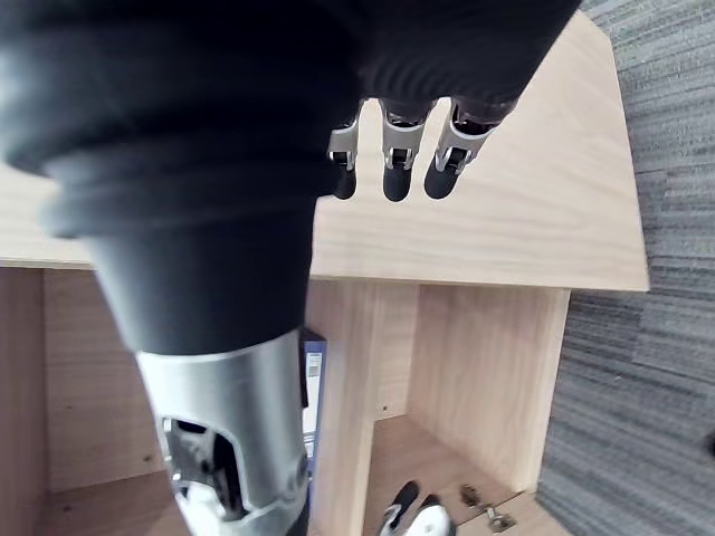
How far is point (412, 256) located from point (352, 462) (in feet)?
1.16

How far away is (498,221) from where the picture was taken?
0.33m

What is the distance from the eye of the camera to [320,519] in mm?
554

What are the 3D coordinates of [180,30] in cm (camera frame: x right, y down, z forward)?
(-2.2, -3.4, 4.4)

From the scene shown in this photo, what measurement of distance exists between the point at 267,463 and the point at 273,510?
15 mm

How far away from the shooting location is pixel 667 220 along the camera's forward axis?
0.54 meters

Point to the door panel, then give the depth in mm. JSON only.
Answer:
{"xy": [525, 213], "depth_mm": 355}

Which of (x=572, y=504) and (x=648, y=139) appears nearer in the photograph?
(x=648, y=139)

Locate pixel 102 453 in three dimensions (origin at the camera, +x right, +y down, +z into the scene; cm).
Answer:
(-40.9, 28.7, 55.4)

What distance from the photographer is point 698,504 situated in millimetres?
487

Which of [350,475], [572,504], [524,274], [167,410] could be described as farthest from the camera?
[572,504]

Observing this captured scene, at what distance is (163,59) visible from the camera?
4.6cm

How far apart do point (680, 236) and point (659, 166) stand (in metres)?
0.12

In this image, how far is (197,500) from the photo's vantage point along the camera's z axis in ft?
0.25

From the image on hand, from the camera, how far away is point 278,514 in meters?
0.08

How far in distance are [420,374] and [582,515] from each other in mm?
422

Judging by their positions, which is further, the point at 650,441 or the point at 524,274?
the point at 650,441

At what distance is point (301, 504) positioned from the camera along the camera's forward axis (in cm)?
8.9
